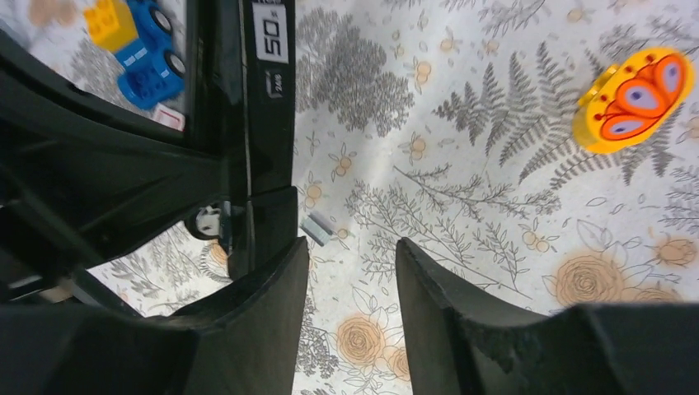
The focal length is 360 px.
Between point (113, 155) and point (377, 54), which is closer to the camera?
point (113, 155)

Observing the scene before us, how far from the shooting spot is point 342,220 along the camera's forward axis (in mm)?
295

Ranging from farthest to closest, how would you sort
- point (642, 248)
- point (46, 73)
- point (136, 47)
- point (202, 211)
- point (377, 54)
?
point (136, 47) → point (377, 54) → point (642, 248) → point (202, 211) → point (46, 73)

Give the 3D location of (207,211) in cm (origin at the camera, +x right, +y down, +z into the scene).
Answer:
(-8.2, 0.6, 20.0)

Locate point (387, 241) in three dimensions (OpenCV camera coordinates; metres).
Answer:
(0.028, 0.032, 0.284)

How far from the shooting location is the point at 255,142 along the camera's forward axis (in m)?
0.130

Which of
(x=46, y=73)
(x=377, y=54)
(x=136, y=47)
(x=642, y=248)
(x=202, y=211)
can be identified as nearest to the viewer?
(x=46, y=73)

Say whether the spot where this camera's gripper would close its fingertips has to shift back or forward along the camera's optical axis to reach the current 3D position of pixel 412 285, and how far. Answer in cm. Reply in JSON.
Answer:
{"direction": "back", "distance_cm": 3.9}

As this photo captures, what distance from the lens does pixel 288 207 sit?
0.449ft

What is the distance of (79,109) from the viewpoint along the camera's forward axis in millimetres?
146

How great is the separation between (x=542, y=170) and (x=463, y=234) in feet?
0.234

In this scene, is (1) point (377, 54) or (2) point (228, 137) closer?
(2) point (228, 137)

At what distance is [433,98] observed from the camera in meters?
0.275

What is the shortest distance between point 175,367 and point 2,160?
12.5 cm

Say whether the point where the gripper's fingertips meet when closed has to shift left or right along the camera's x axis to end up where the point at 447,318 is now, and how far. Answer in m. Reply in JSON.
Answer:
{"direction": "right", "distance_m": 0.019}

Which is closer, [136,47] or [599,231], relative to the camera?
[599,231]

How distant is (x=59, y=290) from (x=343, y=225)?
18.9 cm

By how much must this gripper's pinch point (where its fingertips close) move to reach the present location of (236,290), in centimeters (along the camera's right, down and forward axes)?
(-2.8, 0.4, -6.0)

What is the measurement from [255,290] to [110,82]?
1.293 ft

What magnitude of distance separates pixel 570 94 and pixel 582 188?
67 millimetres

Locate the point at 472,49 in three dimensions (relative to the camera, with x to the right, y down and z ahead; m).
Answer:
(0.090, -0.115, 0.268)

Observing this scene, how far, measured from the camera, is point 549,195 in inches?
9.88

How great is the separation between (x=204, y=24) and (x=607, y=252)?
10.76 inches

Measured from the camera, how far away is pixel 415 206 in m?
0.278

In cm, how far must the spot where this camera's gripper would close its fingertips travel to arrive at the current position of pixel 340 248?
14.8

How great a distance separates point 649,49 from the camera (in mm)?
208

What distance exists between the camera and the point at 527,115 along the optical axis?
0.256 m
